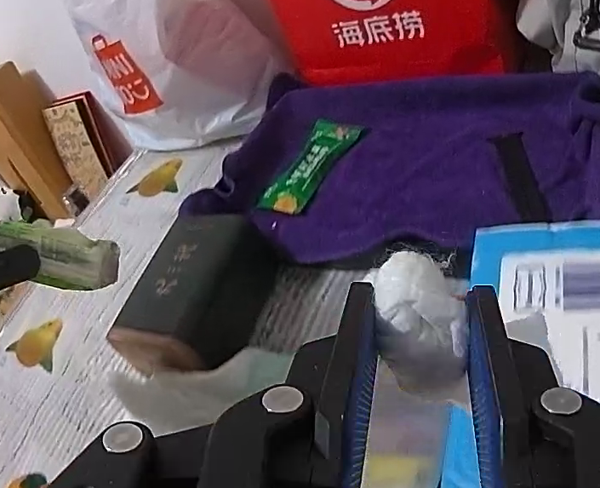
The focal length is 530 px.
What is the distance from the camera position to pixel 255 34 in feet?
1.830

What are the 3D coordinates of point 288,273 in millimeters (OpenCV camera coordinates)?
(-9, 24, 416)

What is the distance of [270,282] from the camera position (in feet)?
1.331

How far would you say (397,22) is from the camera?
0.450m

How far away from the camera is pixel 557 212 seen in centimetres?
33.8

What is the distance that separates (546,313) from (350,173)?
0.876 ft

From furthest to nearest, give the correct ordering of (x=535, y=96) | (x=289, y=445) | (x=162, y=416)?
1. (x=535, y=96)
2. (x=162, y=416)
3. (x=289, y=445)

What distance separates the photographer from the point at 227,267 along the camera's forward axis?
0.366 metres

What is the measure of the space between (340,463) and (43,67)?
1.097 metres

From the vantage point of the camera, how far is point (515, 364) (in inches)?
3.40

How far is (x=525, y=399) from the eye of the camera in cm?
7.6

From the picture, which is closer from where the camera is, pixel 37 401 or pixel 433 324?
pixel 433 324

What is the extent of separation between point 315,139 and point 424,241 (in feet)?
0.746

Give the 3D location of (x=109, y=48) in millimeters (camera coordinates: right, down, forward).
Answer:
(-216, -200, 518)

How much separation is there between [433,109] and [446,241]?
20.8 cm

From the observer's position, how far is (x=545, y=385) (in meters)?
0.079

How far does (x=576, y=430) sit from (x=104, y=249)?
0.905ft

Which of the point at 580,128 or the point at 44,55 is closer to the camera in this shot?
the point at 580,128

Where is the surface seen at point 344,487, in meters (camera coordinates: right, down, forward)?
(0.005, 0.035, 0.070)

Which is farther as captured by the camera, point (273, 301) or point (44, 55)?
point (44, 55)

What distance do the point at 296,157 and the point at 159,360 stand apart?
257 millimetres

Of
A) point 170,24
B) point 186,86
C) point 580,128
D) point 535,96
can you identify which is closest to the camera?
point 580,128

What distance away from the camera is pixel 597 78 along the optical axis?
0.370 meters
